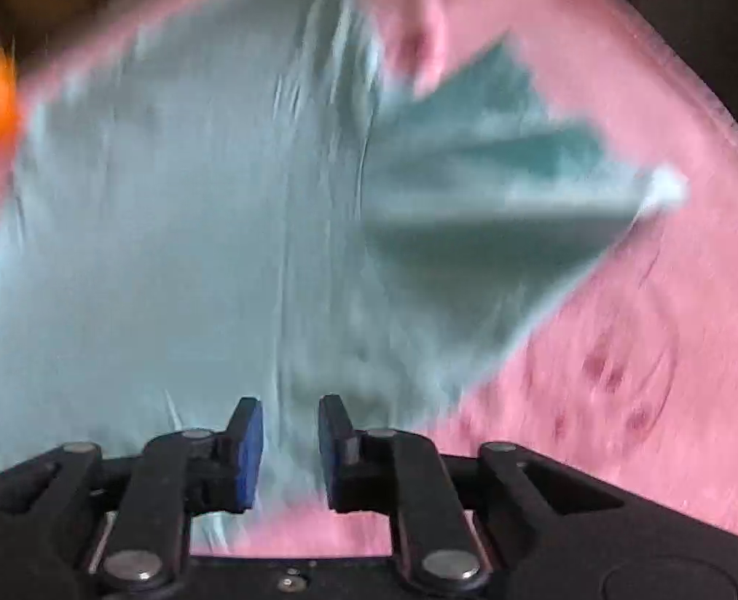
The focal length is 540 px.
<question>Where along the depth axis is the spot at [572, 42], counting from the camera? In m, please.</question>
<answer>0.267</answer>
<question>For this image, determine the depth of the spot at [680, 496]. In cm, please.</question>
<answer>15.3</answer>
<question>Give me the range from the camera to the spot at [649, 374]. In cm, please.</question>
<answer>17.7</answer>
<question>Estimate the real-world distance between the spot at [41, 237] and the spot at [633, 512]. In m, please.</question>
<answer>0.409</answer>
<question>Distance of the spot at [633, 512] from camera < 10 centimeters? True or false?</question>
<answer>True.</answer>
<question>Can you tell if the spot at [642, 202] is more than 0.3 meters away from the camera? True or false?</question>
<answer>False.</answer>
